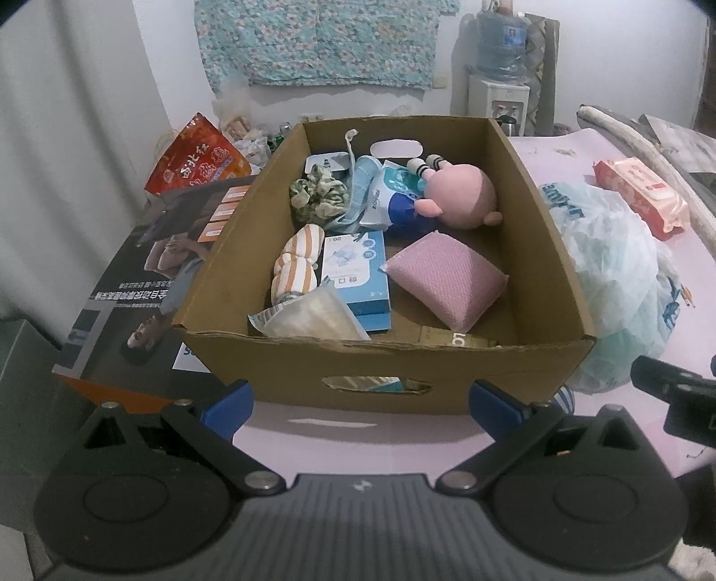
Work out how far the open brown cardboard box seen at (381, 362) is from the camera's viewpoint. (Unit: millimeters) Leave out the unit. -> 193
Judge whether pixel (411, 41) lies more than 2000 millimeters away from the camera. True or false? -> False.
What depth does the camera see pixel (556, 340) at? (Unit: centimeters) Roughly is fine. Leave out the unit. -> 20
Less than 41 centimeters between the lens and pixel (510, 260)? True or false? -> True.
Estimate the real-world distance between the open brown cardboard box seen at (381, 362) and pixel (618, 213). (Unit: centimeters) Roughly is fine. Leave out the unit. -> 25
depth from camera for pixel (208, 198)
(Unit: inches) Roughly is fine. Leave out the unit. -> 26
